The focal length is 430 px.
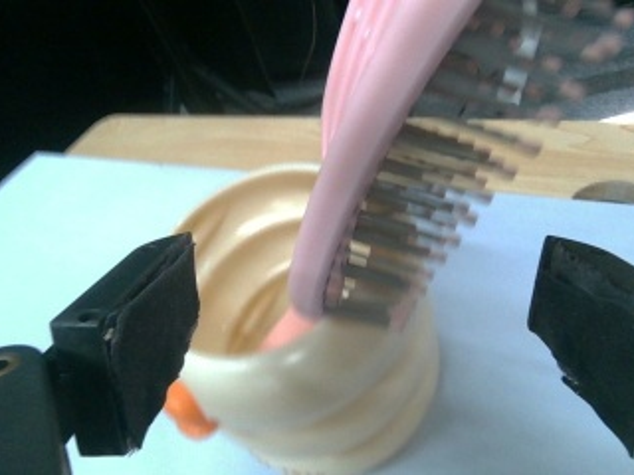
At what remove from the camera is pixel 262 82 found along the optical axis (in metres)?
1.452

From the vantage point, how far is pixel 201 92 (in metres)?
1.397

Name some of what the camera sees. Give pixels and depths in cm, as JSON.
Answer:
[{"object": "cream holder", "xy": [316, 394], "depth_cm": 12.5}]

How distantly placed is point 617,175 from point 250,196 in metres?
0.232

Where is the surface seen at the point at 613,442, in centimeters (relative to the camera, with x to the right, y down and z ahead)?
(11.4, 7.9, 16.3)

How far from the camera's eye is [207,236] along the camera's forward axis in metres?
0.181

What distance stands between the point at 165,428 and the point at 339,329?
5.93 inches

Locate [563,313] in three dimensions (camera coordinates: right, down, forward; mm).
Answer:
(49, 15, 85)

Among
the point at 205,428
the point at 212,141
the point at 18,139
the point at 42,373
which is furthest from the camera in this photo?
the point at 18,139

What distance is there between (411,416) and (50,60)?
1.340m

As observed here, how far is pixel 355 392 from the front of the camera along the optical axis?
13.4cm

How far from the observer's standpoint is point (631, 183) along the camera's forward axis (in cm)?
25.8

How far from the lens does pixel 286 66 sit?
4.694 feet

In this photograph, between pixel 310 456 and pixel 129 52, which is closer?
pixel 310 456

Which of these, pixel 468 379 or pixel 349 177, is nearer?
pixel 349 177

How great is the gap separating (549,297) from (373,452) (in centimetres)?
10.6

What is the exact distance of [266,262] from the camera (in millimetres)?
204

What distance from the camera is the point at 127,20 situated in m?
1.252
